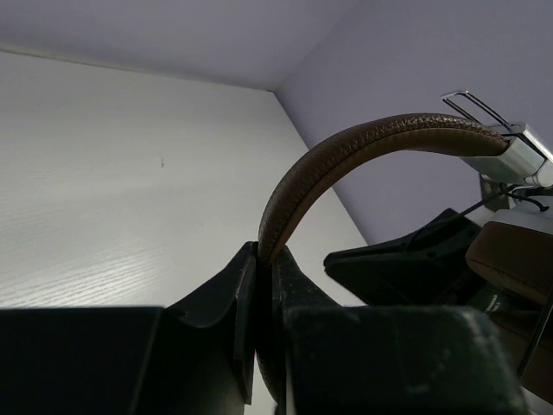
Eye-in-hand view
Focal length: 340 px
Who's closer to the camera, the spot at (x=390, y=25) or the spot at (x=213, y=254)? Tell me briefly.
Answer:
The spot at (x=213, y=254) is closest.
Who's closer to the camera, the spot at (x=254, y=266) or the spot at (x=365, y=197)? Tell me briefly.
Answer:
The spot at (x=254, y=266) is closest.
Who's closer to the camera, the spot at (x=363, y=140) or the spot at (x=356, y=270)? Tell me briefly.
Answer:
The spot at (x=363, y=140) is closest.
